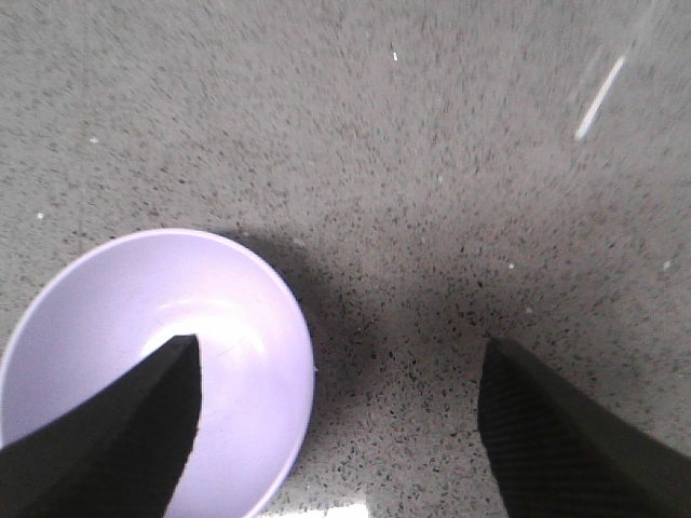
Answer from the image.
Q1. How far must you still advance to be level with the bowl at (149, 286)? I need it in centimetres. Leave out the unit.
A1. 13.0

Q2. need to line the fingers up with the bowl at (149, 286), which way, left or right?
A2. left

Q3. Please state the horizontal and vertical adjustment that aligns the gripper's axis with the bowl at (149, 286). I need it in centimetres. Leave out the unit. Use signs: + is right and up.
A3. [-9.1, -4.1]

